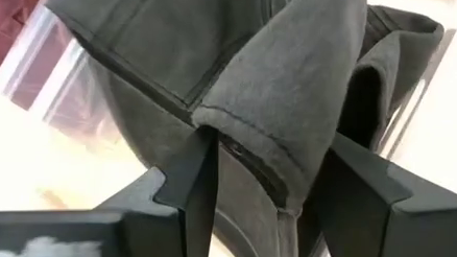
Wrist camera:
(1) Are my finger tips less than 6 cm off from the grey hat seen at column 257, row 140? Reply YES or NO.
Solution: YES
